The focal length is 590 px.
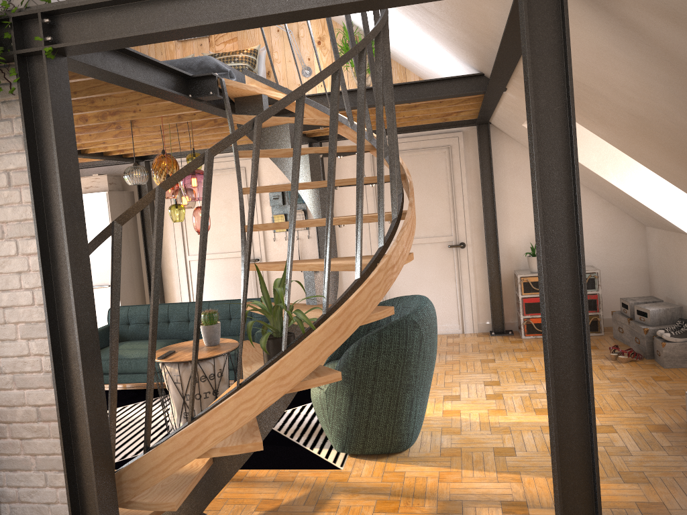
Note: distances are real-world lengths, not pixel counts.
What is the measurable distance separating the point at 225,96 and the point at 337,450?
92.9 inches

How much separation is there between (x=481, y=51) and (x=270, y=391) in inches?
98.5

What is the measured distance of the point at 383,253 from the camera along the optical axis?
9.92ft

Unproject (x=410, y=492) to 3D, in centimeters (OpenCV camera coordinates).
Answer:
(38, 146, 333)

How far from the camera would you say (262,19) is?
2.16 metres

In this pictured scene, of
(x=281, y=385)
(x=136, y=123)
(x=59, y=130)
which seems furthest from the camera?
(x=136, y=123)

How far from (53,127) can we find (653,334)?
5.06 meters

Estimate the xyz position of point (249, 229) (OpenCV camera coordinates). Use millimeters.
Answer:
(-406, -11, 2579)

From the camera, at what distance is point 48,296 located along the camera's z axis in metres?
2.38

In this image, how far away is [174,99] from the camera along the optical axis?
353 centimetres

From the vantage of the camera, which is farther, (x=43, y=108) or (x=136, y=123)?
(x=136, y=123)

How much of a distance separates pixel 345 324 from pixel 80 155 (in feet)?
14.7

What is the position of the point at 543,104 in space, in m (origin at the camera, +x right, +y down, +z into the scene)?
(0.68, -0.43, 2.02)

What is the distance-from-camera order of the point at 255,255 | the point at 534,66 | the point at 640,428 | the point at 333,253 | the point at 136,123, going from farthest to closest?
the point at 255,255 → the point at 136,123 → the point at 640,428 → the point at 333,253 → the point at 534,66

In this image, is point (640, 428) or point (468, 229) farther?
point (468, 229)

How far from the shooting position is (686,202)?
17.0 ft

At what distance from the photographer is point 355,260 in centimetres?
320

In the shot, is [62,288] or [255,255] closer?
[62,288]

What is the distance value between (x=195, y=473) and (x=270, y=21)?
2090 millimetres

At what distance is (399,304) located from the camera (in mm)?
4298

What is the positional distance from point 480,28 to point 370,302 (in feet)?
5.44

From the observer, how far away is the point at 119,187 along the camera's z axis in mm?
7313

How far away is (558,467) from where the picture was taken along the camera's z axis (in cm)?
204
